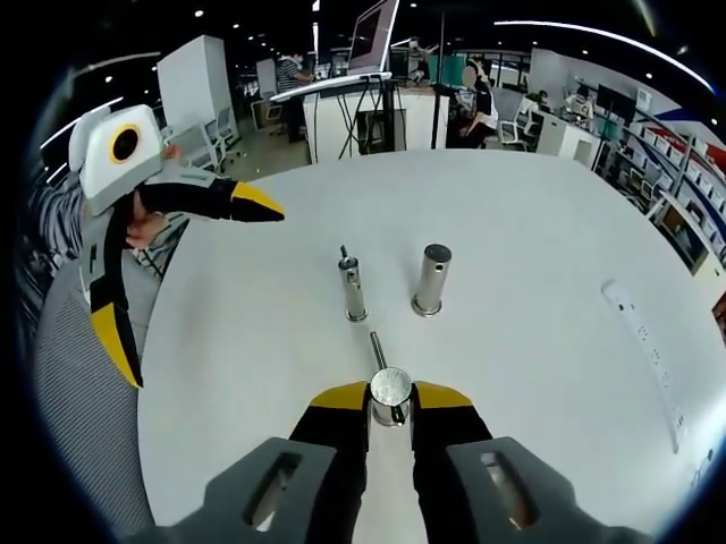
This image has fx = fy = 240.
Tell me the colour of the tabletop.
The tabletop is white.
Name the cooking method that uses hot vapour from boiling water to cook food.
Steaming
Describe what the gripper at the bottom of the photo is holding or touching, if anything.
It has a shiny metal cylindrical part between its fingertips.
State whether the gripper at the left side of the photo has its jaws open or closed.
Open
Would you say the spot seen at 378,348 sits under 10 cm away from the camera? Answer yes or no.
no
